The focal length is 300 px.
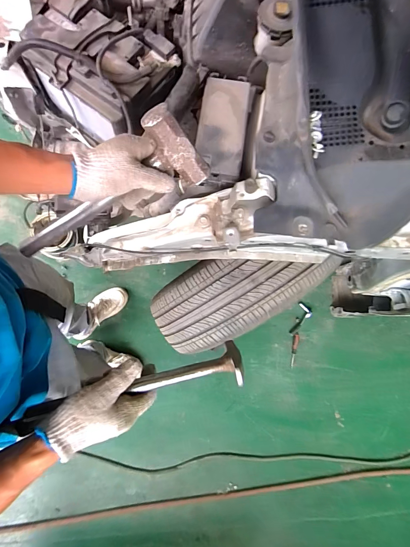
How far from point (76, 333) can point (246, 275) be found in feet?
2.321

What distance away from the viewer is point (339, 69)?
43.1 cm

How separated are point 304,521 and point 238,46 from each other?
1555 mm

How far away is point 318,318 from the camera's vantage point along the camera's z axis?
4.444ft

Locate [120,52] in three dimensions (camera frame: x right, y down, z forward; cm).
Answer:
(-16.3, -42.7, 58.6)

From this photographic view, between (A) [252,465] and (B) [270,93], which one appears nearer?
(B) [270,93]

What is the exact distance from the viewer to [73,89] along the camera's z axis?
0.583 metres

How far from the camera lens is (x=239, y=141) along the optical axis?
506 mm

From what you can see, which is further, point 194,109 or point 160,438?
point 160,438

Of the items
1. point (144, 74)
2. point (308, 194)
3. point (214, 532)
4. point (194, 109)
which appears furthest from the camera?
point (214, 532)

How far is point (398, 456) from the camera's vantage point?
48.12 inches

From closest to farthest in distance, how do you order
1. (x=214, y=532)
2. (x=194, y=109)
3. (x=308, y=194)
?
(x=308, y=194)
(x=194, y=109)
(x=214, y=532)

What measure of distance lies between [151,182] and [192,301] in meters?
0.425

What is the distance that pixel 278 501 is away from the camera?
1198mm

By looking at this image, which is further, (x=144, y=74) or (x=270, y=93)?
(x=144, y=74)

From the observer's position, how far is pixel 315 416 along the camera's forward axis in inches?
49.14

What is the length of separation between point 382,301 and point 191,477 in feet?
3.222

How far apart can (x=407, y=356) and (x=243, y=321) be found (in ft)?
3.312

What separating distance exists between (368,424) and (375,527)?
347mm

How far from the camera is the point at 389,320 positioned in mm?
1335

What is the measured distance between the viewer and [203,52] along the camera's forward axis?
1.923ft

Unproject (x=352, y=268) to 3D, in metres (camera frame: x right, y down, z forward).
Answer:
(0.506, -0.018, 1.040)

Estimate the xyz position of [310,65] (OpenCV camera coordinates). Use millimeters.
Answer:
(153, -301, 439)
